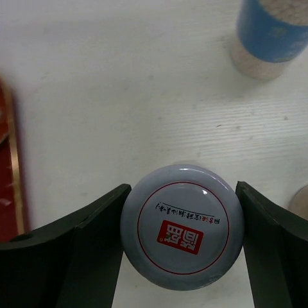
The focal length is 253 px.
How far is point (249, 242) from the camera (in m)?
0.12
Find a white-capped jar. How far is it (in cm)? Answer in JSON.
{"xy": [181, 227], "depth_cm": 11.0}
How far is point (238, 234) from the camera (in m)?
0.11
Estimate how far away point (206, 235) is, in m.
0.11
